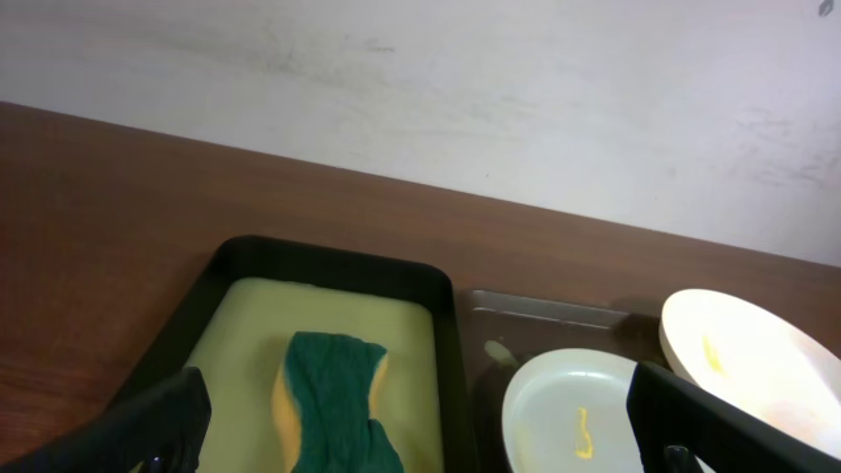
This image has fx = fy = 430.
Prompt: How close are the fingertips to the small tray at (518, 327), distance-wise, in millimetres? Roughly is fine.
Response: The distance from the fingertips to the small tray at (518, 327) is 313 millimetres.

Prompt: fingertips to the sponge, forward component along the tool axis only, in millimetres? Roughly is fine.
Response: Projected onto the approach axis, the distance from the fingertips to the sponge comes to 125 millimetres.

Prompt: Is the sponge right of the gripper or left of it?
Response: The lateral correction needed for the sponge is to the left.

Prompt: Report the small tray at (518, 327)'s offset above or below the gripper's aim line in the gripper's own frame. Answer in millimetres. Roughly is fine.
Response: The TCP, moving up or down in the gripper's frame to center on the small tray at (518, 327), needs to go 174 millimetres down.

